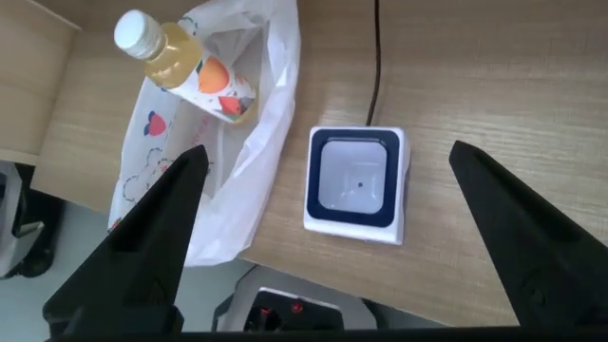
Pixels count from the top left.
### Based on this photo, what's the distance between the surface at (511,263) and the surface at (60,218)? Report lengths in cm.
197.4 centimetres

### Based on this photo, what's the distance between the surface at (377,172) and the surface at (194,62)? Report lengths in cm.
21.3 centimetres

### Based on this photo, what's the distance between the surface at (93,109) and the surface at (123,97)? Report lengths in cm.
7.9 centimetres

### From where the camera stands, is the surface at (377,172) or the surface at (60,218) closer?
the surface at (377,172)

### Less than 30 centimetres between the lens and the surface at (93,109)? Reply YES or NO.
NO

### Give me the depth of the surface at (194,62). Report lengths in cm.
31.5 centimetres

